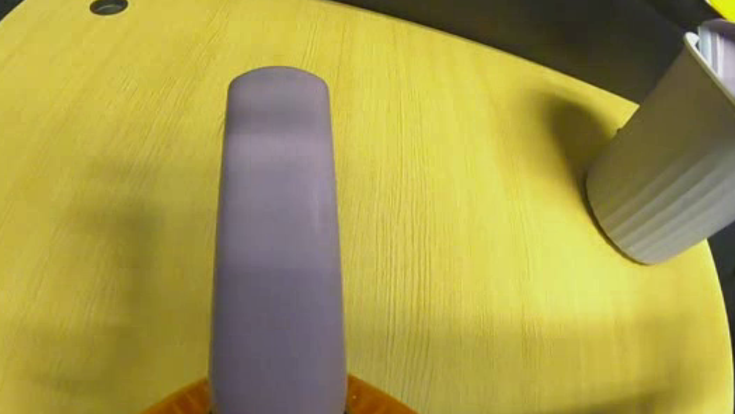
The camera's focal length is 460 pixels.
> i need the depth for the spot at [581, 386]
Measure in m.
Approx. 0.398 meters
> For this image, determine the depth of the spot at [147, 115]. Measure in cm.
Approx. 40.1 centimeters
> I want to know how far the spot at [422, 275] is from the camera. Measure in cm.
Approx. 40.8 centimeters
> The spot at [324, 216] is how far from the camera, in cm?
Approx. 11.8 centimeters
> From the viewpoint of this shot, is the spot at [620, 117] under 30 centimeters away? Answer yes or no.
No
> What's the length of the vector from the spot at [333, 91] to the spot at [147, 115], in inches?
Approx. 8.4 inches
